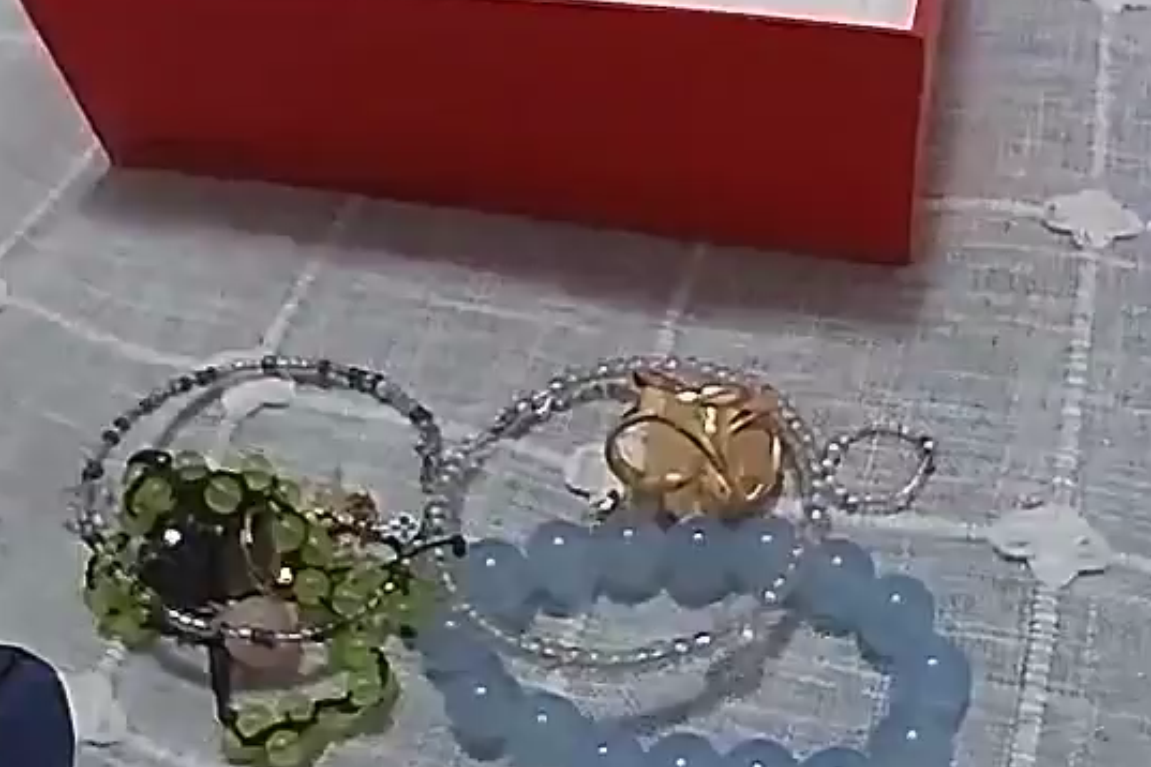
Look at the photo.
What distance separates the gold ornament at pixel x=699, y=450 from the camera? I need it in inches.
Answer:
The gold ornament at pixel x=699, y=450 sits about 8.4 in away.
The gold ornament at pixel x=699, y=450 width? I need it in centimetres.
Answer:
Something like 3.4 cm.
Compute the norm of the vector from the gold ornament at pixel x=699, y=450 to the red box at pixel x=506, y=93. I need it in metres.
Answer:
Approximately 0.071 m.
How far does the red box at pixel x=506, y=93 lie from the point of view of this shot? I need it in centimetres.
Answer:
I'd estimate 23.0 cm.
